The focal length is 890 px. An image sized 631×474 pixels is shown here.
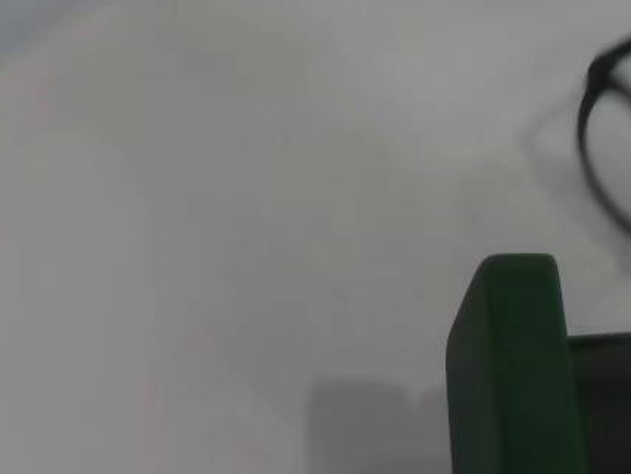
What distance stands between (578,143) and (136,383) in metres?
0.179

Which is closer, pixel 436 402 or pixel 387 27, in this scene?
pixel 436 402

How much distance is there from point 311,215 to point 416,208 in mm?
38

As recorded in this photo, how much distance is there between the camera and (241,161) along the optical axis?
332 mm

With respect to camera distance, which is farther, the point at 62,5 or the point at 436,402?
the point at 62,5

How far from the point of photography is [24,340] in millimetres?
300

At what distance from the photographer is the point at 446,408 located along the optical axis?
0.282 meters

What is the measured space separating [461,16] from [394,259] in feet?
0.377

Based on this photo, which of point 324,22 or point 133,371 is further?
point 324,22

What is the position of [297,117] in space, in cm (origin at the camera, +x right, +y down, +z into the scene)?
(-0.7, -4.6, 34.1)

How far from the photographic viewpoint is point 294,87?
1.141ft

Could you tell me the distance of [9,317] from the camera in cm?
30.4

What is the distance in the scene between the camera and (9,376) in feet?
0.965

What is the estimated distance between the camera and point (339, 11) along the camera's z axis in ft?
1.201

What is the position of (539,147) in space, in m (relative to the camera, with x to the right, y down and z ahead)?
(0.082, -0.033, 0.330)

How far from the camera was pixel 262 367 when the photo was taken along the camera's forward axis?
29.2 centimetres

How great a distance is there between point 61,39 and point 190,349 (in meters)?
0.148

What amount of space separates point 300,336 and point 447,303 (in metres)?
0.050

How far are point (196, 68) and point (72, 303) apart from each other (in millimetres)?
107

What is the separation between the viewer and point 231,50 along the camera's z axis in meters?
0.358

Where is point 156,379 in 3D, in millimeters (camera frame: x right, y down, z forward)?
(-51, 46, 292)
